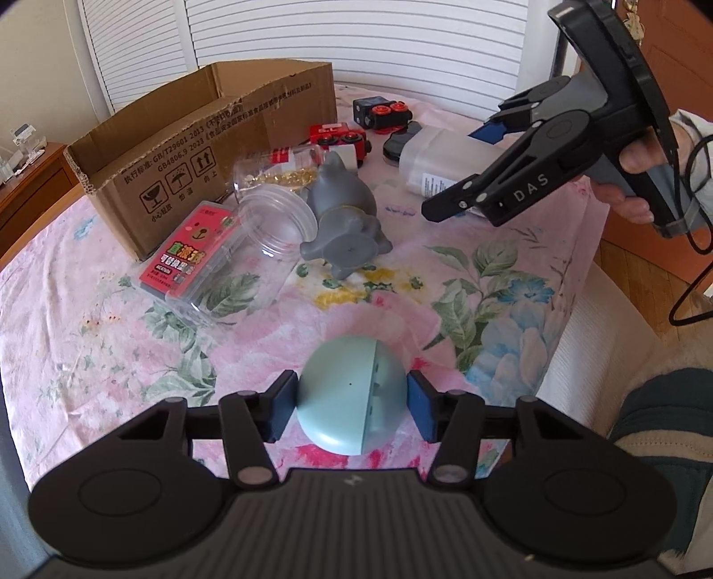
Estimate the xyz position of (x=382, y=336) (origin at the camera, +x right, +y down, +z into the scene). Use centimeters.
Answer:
(1.6, 2.0, 18.3)

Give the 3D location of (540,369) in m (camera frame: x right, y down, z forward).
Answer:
(0.107, 0.040, 0.164)

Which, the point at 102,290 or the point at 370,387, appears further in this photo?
the point at 102,290

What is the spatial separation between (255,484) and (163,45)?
1092mm

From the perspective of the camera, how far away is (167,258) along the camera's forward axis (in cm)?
20.2

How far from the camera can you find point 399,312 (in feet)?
0.629

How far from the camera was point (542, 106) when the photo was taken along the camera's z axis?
0.170m

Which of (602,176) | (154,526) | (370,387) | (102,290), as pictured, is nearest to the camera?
(154,526)

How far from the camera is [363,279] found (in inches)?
8.13

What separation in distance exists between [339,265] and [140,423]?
0.468 ft

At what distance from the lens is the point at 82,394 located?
163 millimetres

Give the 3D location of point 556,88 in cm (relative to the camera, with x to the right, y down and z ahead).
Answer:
(14.7, -15.2, 16.9)

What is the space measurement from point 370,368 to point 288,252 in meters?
0.117

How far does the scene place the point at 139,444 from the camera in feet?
0.199

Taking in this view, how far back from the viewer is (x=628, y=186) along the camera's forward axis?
0.152m

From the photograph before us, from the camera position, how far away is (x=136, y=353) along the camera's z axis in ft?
0.595

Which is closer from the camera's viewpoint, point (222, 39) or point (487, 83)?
point (487, 83)

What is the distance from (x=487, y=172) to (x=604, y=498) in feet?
0.577

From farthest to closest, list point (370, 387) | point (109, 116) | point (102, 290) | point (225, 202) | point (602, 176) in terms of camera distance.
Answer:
point (109, 116) > point (225, 202) > point (102, 290) > point (602, 176) > point (370, 387)

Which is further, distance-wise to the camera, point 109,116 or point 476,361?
point 109,116

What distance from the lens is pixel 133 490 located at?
4.6 cm

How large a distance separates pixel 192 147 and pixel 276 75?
191mm

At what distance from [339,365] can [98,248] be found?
0.272 m
